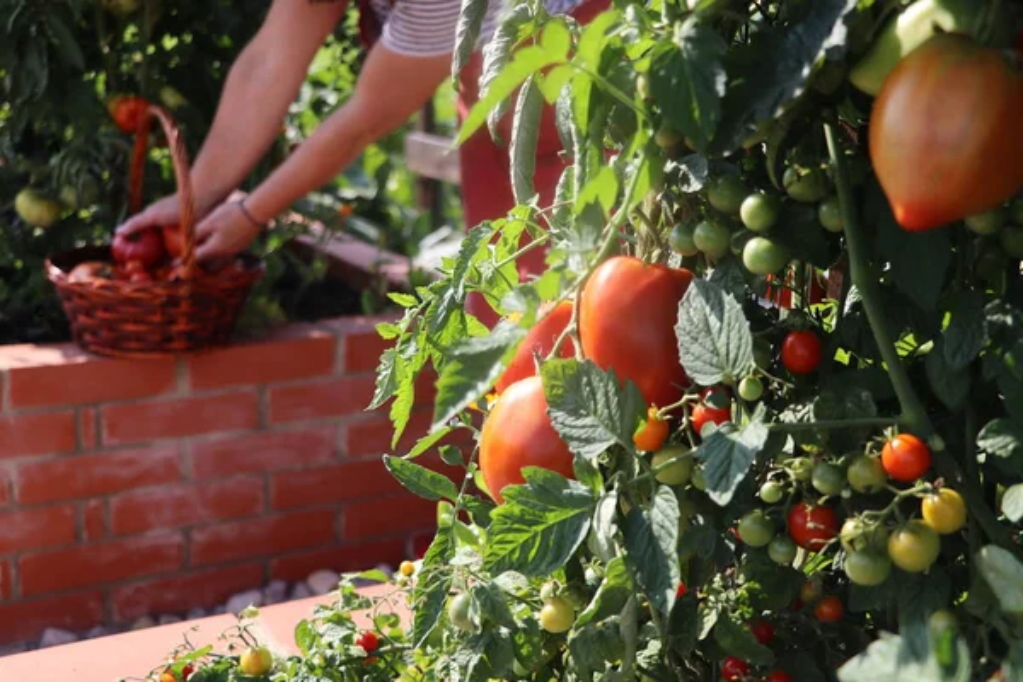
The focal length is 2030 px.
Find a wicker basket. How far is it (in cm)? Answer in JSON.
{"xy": [154, 302], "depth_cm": 277.0}
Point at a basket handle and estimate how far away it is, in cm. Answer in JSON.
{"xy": [178, 178], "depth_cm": 270.0}
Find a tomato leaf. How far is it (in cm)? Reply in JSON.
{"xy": [691, 80], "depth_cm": 130.6}
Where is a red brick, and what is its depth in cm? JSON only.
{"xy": [96, 474], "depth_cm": 285.8}
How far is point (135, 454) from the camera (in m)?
2.882
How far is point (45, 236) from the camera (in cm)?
321.8
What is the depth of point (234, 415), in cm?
294.0
